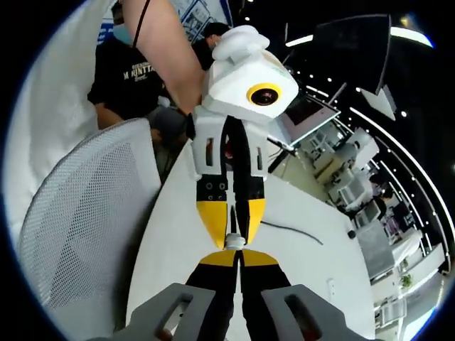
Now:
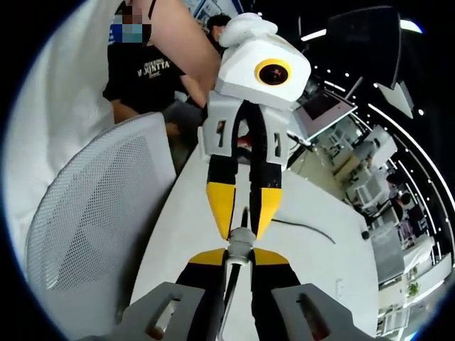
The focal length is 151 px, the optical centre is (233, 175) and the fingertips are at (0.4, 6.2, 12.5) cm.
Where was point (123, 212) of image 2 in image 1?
[111, 222]
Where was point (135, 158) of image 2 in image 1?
[121, 165]
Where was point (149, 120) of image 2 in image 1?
[134, 126]
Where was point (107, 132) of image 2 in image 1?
[92, 138]
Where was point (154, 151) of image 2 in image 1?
[139, 159]
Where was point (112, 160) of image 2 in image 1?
[98, 168]
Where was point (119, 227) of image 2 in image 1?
[107, 238]
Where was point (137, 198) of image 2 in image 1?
[124, 207]
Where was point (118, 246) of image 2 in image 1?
[107, 257]
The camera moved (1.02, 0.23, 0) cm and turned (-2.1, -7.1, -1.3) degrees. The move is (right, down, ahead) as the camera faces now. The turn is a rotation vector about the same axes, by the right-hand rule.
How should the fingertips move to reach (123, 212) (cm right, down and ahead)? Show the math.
In image 1: (111, 222)
Lens distortion: too large to triangulate
Depth ≈ 20.2 cm
Right of the camera ≈ -18.9 cm
Down from the camera ≈ 6.3 cm
Offset = (right, down, depth) - fingertips = (-18.9, 6.3, 20.2) - (0.4, 6.2, 12.5) = (-19.3, 0.1, 7.7) cm
Between the fingers? no
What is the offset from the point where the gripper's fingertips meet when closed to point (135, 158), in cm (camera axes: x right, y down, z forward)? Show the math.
In image 1: (121, 165)
Lens distortion: too large to triangulate
Depth ≈ 21.7 cm
Right of the camera ≈ -16.7 cm
Down from the camera ≈ -3.1 cm
Offset = (right, down, depth) - fingertips = (-16.7, -3.1, 21.7) - (0.4, 6.2, 12.5) = (-17.1, -9.3, 9.2) cm
Between the fingers? no
